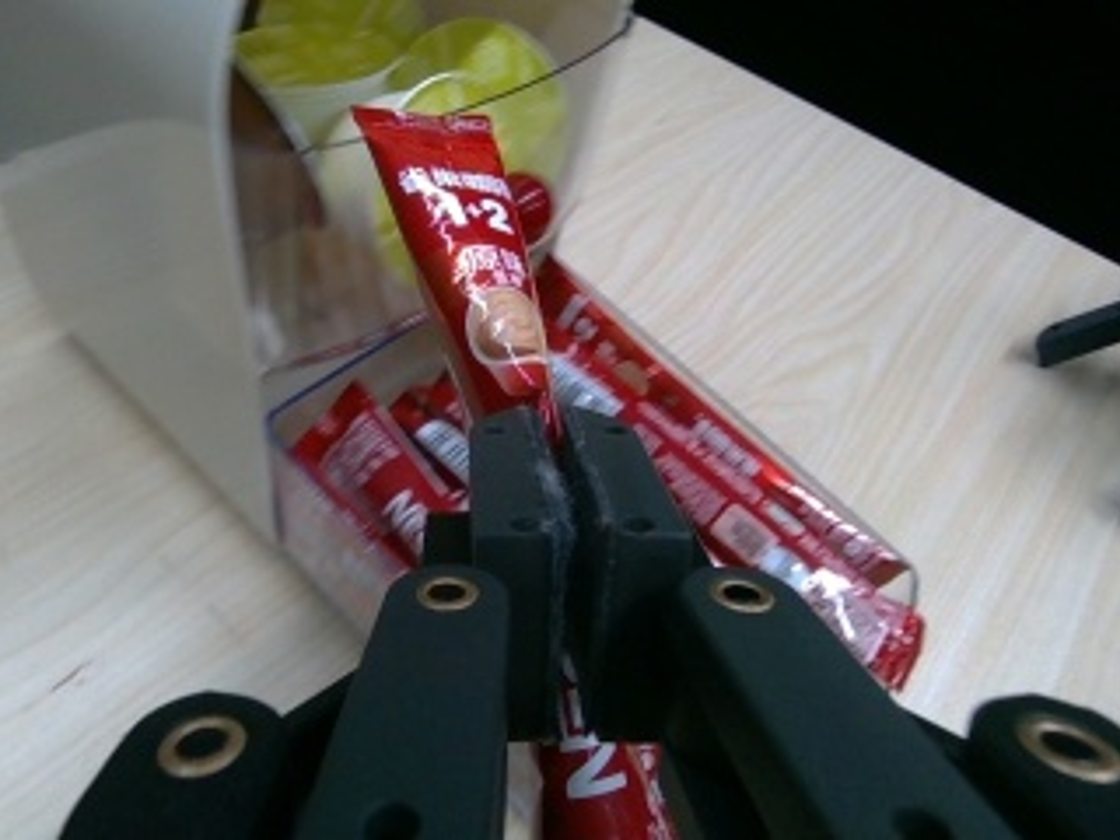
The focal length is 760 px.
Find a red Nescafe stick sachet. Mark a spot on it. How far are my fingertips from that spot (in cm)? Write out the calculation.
Where the fingertips would meet: pixel (544, 470), depth ≈ 11.4 cm
Red Nescafe stick sachet: pixel (435, 152), depth ≈ 13.1 cm
Forward = object depth − fingertip depth = 13.1 − 11.4 = 1.7 cm
Right of the fingertips ≈ -1.7 cm
Down from the fingertips ≈ -5.4 cm
Total distance = √(forward² + right² + down²) = √(1.7² + (-1.7)² + (-5.4)²) = 5.9 cm
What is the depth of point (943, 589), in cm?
30.0
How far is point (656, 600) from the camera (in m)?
0.08
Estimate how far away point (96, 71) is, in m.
0.16
